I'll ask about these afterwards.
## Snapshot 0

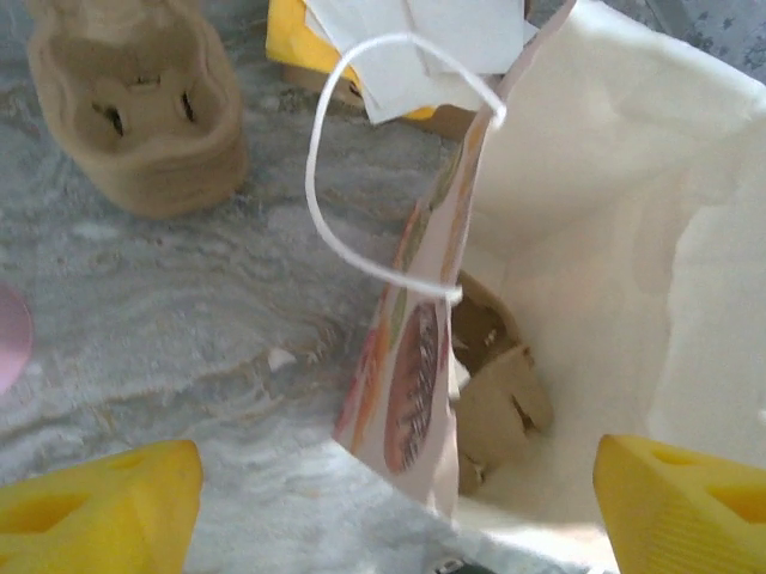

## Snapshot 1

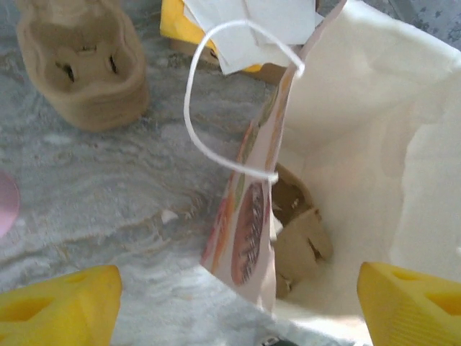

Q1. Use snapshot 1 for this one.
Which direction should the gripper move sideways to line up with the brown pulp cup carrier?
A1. Left

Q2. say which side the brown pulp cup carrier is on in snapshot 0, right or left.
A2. Left

